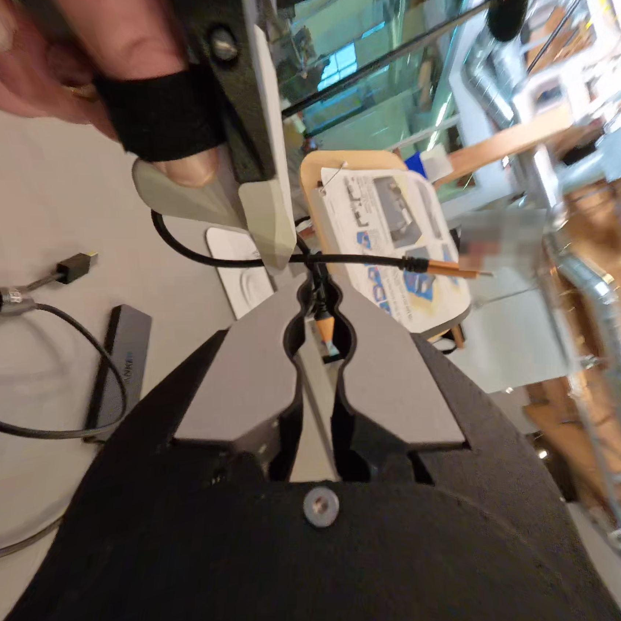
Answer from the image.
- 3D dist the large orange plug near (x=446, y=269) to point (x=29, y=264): 10.5 inches
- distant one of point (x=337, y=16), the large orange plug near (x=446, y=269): point (x=337, y=16)
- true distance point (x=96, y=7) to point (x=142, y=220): 11.1 inches
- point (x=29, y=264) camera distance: 8.2 inches
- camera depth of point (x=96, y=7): 2.8 inches
